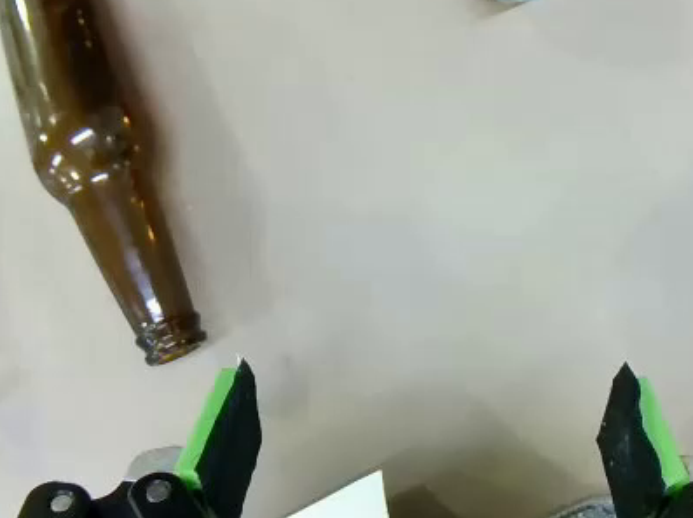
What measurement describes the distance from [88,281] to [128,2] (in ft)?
0.45

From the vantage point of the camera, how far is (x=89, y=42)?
0.788 ft

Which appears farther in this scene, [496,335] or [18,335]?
[18,335]

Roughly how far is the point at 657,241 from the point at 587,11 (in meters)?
0.10

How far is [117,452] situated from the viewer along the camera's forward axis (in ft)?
0.88

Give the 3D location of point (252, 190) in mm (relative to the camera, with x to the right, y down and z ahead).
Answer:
(-39, -28, 259)

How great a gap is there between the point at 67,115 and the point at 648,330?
0.24 m

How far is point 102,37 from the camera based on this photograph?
0.25 metres

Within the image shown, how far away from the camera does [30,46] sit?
0.760ft

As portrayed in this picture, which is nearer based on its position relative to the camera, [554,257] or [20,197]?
[554,257]

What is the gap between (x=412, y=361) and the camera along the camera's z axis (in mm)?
241

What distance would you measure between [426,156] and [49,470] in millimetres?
231

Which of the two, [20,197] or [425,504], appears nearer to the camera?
[425,504]

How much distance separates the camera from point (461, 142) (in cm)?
24.1

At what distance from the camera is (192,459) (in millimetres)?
109

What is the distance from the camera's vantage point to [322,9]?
25.7 cm

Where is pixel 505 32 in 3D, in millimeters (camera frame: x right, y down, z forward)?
(64, -92, 240)

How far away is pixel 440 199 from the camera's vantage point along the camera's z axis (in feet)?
0.79

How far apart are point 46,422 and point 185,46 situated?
190 mm

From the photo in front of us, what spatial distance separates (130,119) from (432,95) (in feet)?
0.40

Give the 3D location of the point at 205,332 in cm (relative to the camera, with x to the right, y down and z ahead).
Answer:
(-5.6, 2.9, 24.6)
